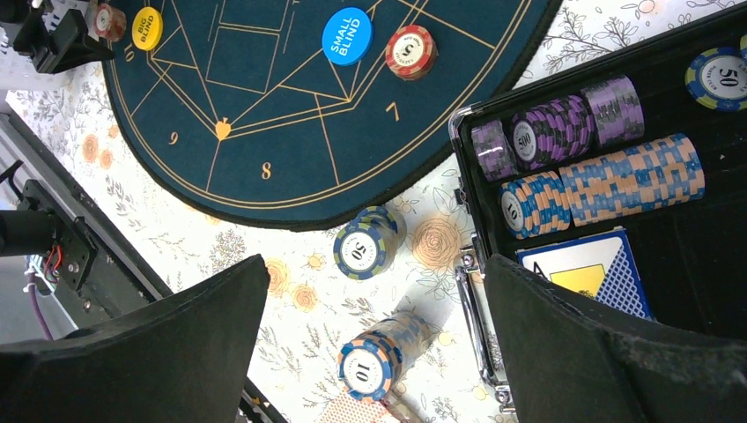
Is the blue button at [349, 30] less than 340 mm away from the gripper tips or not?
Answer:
yep
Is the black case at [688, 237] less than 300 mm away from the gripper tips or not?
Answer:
yep
